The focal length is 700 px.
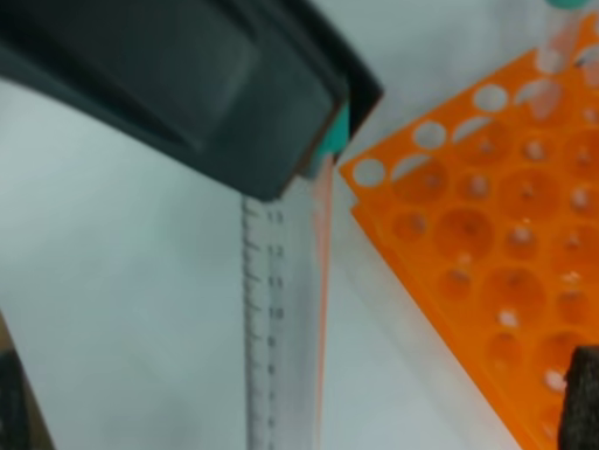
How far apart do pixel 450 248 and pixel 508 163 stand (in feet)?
0.170

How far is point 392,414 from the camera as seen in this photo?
0.373m

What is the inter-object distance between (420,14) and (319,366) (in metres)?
0.241

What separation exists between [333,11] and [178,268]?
8.11 inches

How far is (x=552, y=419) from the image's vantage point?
322mm

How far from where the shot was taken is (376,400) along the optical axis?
14.85 inches

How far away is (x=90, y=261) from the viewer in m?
0.443

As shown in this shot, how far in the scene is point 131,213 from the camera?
45.2cm

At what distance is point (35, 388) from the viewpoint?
41.5 cm

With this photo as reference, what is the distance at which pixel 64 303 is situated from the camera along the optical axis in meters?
0.434

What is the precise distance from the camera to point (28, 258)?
0.452 m

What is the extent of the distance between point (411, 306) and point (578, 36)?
16.5cm

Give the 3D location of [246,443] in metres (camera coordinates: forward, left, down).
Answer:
(0.381, 0.028, 0.118)

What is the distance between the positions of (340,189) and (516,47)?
14.2 centimetres

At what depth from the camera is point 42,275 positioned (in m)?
0.445

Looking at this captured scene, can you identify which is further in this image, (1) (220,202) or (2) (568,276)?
(1) (220,202)

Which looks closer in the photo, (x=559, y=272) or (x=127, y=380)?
(x=559, y=272)

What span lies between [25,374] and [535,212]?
308 millimetres

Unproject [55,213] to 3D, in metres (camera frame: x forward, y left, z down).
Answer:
(0.462, 0.162, -0.008)

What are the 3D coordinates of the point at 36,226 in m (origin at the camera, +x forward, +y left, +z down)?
(0.461, 0.174, 0.001)
